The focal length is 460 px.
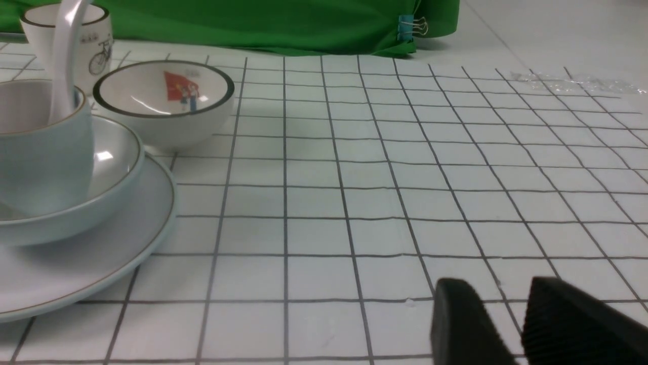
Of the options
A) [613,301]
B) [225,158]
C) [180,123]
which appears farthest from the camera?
[225,158]

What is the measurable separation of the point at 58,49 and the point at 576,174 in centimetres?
45.1

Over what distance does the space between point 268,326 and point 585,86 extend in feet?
1.902

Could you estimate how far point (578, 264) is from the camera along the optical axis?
1.156 ft

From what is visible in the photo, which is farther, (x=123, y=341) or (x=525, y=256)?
(x=525, y=256)

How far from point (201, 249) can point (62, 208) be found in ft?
0.297

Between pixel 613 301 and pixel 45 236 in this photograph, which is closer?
pixel 45 236

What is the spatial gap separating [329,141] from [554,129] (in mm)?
266

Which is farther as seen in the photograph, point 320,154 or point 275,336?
point 320,154

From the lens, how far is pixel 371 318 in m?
0.293

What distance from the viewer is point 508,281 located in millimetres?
331

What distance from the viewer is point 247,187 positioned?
1.276ft

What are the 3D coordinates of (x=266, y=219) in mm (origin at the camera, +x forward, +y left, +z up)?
(358, 52, -22)

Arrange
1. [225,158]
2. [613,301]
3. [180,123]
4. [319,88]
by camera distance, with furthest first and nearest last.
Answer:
[319,88]
[225,158]
[180,123]
[613,301]

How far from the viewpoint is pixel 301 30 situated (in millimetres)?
639

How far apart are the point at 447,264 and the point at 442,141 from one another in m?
0.182

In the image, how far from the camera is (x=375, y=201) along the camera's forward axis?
0.391m

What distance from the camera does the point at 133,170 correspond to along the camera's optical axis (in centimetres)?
30.0

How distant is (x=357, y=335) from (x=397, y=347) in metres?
0.025

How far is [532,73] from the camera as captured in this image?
66.5 cm

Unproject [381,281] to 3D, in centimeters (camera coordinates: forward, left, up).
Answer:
(31.9, -3.4, -6.3)

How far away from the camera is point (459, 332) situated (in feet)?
0.289

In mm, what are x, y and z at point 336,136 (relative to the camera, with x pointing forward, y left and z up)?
(471, -4, 56)
